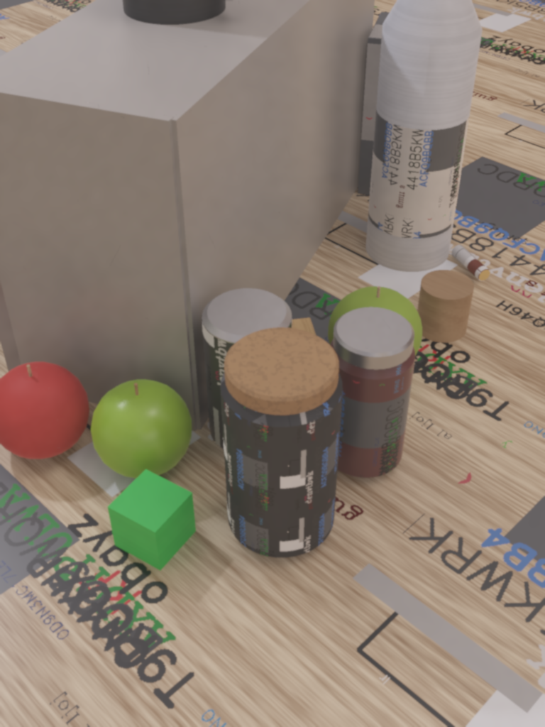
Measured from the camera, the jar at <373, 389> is 60.5 cm away.
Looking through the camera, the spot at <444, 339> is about 79.8 cm away.
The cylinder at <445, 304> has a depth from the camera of 77.3 cm.
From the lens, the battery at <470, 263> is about 87.9 cm away.
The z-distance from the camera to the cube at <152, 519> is 58.7 cm.
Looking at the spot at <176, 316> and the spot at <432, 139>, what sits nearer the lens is the spot at <176, 316>.
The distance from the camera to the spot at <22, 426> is 64.3 cm.
